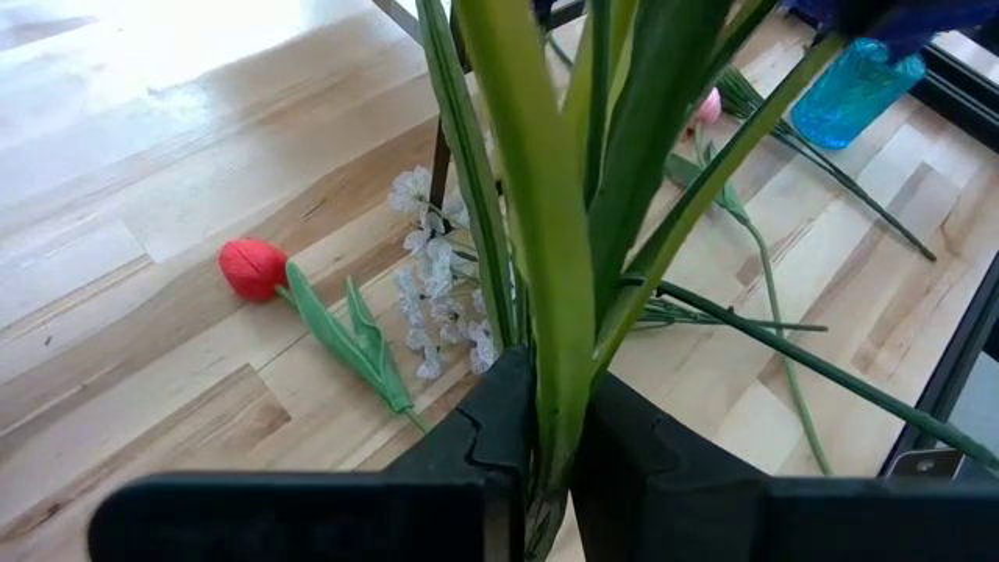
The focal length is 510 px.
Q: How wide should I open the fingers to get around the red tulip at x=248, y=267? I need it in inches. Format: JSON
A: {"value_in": 1.4}
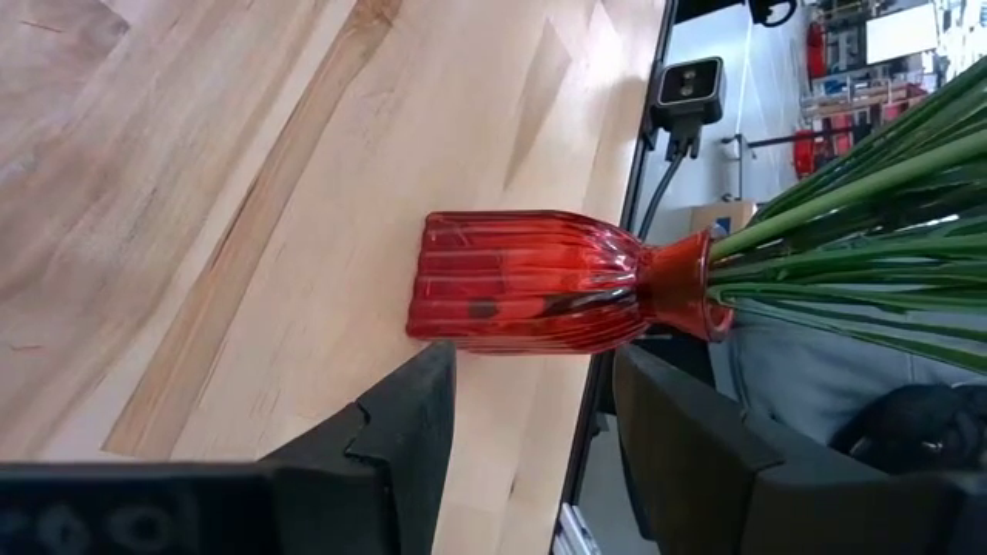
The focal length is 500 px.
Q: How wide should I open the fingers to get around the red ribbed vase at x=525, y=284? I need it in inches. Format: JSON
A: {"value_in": 2.0}
